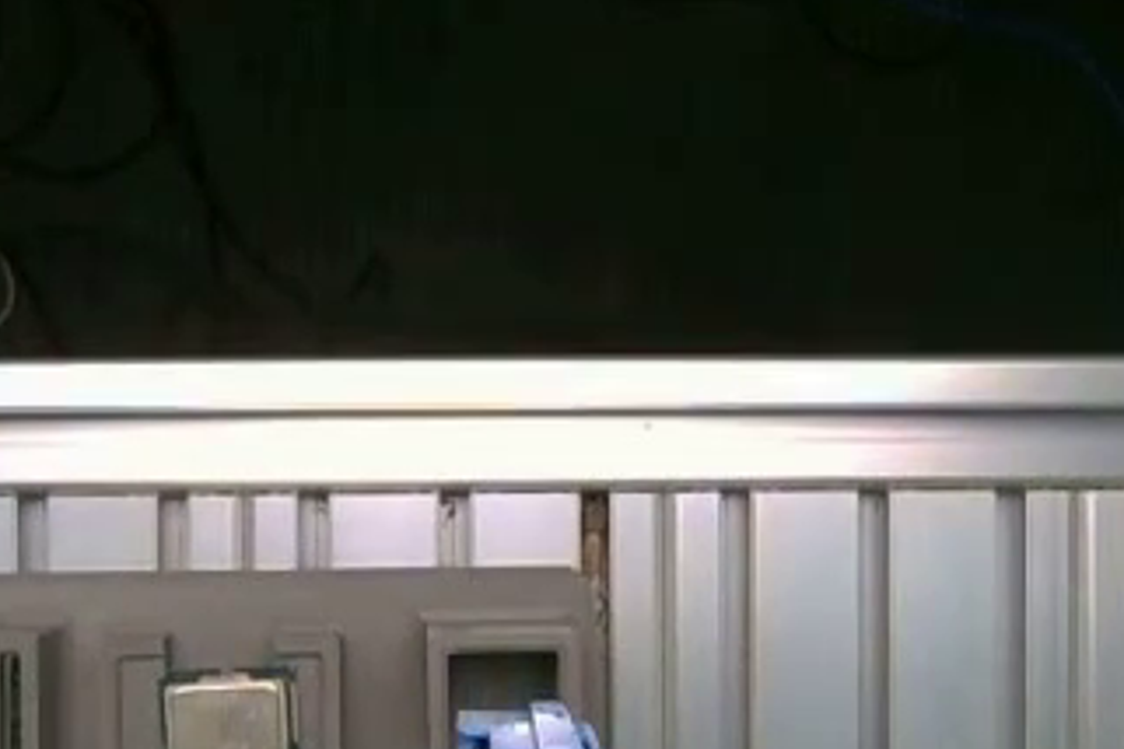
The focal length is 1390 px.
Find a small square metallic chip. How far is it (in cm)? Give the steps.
Location: (229, 719)
Endpoints: (166, 738), (292, 738)
Size in the image = 292 - 166 = 126 px
Physical size ≈ 3.4 cm
Distance from the camera = focal length * physical size / size in the image = 1390 * 3.4 / 126 = 37.5 cm
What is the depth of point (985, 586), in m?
0.40
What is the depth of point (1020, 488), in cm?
39.7
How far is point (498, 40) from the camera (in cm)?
122.2
